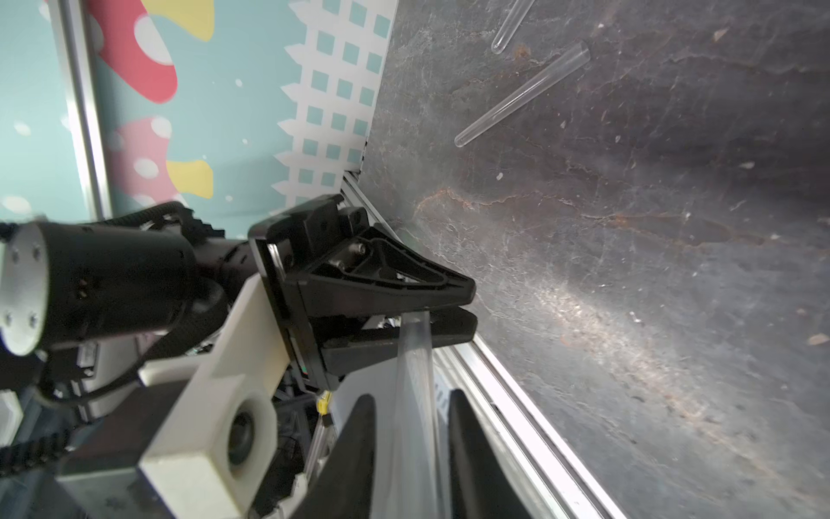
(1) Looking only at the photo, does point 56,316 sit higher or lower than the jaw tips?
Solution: Point 56,316 is higher in the photo.
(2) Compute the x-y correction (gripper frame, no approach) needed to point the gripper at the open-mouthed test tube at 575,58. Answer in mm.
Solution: Move the gripper 137mm to the right and 114mm up.
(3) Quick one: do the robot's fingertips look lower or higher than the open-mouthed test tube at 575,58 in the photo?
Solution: In the photo, the robot's fingertips appear lower than the open-mouthed test tube at 575,58.
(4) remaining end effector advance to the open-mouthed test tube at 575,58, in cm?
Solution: Still 22.3cm.
